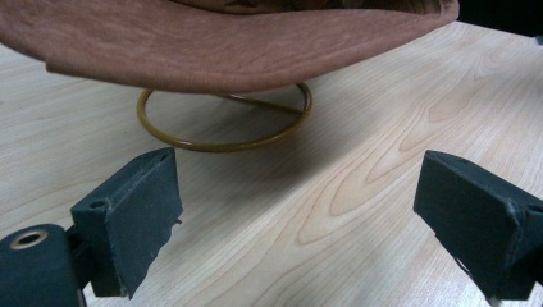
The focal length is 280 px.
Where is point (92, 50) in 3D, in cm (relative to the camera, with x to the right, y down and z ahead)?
(-4.5, -2.6, 6.9)

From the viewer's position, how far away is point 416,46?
39.2 cm

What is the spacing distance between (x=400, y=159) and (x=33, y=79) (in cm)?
36.2

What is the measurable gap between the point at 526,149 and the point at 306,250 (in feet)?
0.67

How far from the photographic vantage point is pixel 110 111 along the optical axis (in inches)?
9.62

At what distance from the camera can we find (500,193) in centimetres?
6.6

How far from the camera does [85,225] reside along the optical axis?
0.06 metres

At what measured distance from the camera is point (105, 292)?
2.63 inches

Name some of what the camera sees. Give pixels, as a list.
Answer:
- brass ring stand (224, 120)

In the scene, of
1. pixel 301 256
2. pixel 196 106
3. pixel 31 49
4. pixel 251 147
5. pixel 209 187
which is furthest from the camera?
pixel 196 106

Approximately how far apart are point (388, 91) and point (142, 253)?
279 millimetres

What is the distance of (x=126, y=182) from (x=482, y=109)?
0.31m

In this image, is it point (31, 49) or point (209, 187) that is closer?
point (31, 49)

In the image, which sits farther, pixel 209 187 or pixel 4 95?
pixel 4 95

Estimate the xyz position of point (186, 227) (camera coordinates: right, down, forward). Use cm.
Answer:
(-4.8, 4.1, 15.5)

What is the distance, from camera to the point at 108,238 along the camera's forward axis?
6.2 centimetres

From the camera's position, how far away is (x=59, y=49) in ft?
0.21

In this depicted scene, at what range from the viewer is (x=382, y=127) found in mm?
236
